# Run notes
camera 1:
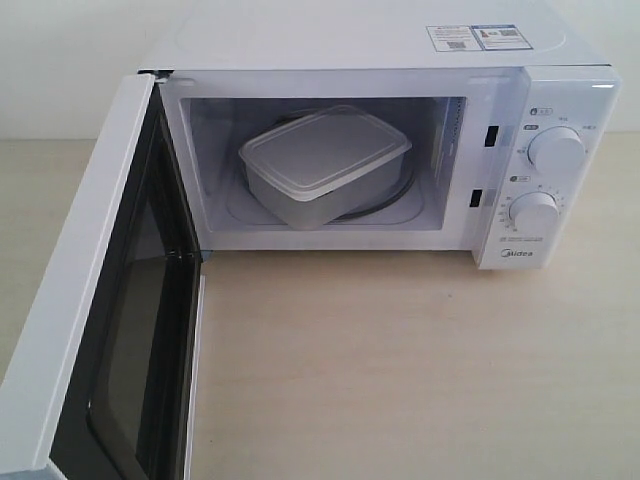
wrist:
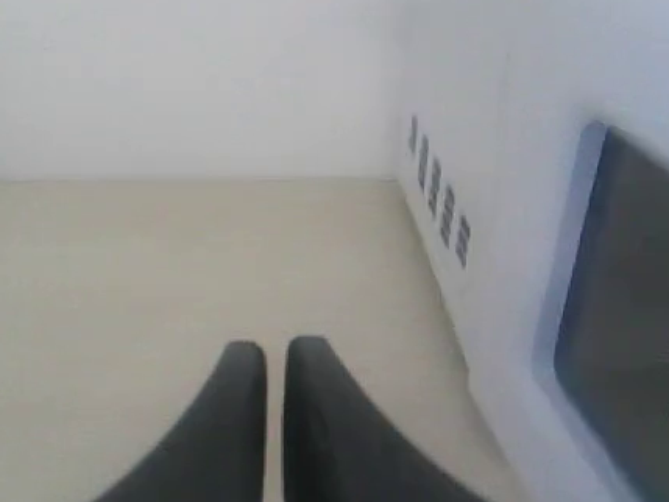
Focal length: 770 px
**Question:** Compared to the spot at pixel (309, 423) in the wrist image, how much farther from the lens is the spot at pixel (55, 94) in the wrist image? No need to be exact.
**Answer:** 52 cm.

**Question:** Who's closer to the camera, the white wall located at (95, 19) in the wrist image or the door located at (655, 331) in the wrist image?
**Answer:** The door.

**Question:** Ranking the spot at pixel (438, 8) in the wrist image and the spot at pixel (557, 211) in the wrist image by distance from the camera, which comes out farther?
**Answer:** The spot at pixel (438, 8) in the wrist image.

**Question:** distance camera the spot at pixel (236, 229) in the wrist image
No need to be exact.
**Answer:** 62 cm.

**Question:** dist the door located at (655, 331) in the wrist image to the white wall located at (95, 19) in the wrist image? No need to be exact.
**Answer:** 46 cm.

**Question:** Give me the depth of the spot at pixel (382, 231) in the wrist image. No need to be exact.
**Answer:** 63 cm.

